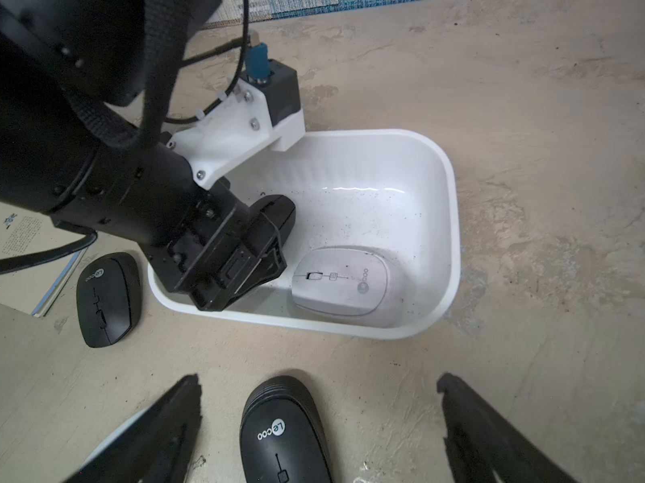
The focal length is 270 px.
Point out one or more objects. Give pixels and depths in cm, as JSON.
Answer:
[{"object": "white mouse", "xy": [341, 284], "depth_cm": 22.7}]

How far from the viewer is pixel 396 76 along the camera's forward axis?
0.368m

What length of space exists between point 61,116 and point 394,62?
15.33 inches

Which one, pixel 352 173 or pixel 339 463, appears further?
pixel 352 173

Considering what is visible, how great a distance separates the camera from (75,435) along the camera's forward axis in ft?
0.821

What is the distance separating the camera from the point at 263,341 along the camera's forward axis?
9.95 inches

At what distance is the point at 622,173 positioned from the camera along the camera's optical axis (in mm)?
252

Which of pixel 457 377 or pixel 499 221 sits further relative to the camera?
pixel 499 221

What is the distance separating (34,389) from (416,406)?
377mm

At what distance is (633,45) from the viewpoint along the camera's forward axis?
0.311 metres

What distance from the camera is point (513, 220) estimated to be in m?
0.253

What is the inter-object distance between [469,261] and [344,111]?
23.3 centimetres

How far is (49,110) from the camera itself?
107 mm

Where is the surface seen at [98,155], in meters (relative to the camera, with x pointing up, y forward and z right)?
(0.037, 0.124, -0.104)

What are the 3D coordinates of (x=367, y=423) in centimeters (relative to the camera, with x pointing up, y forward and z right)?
(-13.1, 21.1, 3.4)

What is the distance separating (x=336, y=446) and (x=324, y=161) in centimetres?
23.4

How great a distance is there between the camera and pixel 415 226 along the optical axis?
0.883 feet

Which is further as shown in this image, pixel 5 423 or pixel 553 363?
pixel 5 423
